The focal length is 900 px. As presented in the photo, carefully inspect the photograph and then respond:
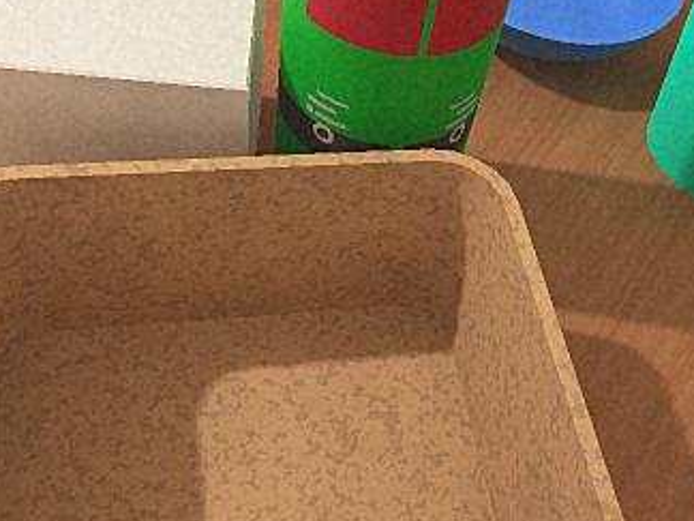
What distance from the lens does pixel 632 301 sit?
0.886 feet

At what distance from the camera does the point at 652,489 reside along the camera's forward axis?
23.4 centimetres

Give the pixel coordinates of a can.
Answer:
[393, 22]

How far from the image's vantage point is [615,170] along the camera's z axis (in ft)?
0.99

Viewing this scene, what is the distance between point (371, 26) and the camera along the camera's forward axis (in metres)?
0.20

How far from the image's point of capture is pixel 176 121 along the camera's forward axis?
21.4 centimetres

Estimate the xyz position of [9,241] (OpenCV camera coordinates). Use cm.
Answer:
(-7.6, -0.4, 20.6)

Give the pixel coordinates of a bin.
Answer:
[245,453]

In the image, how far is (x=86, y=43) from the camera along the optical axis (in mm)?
208

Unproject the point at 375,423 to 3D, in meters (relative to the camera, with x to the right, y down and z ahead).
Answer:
(0.008, 0.043, 0.233)

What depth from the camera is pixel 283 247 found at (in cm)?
22.6

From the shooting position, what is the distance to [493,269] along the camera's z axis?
212mm

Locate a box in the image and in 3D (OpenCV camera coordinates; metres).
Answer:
[95,35], at (-0.057, -0.051, 0.210)
